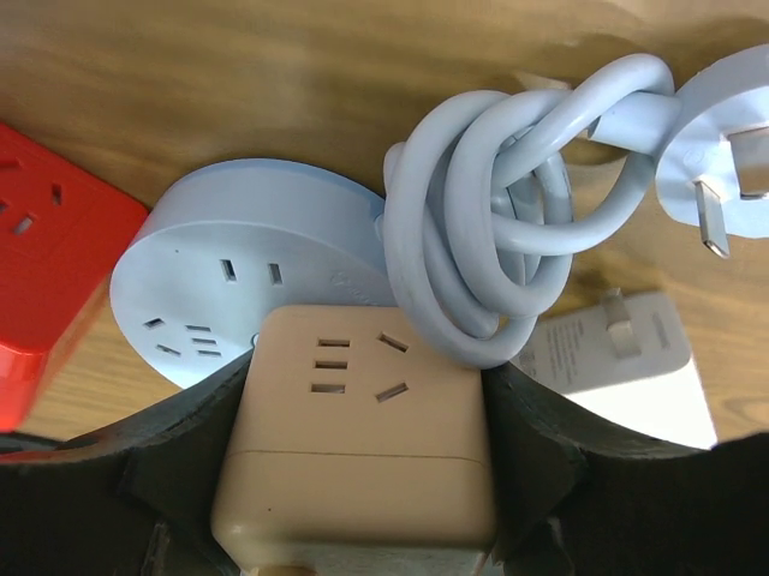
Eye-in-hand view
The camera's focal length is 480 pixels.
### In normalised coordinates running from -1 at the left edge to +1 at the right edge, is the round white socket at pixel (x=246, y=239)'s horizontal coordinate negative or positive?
Negative

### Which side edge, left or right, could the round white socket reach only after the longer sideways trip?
Right

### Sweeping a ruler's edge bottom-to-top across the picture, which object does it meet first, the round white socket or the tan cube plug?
The tan cube plug

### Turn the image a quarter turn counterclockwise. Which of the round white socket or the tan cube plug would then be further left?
The round white socket

